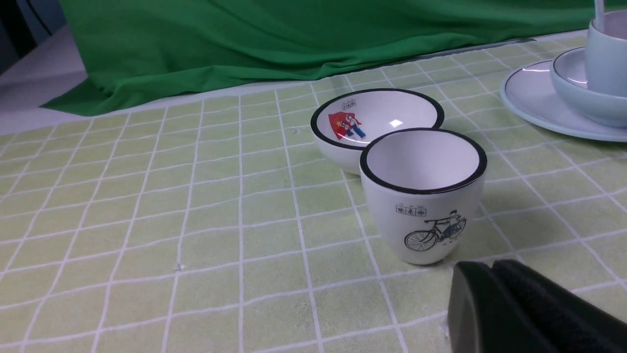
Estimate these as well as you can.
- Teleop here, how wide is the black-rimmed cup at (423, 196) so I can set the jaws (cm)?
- 6.9 centimetres.
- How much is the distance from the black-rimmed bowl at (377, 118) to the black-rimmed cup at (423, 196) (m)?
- 0.192 metres.
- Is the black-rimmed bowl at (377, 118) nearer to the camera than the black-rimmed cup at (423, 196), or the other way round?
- The black-rimmed cup.
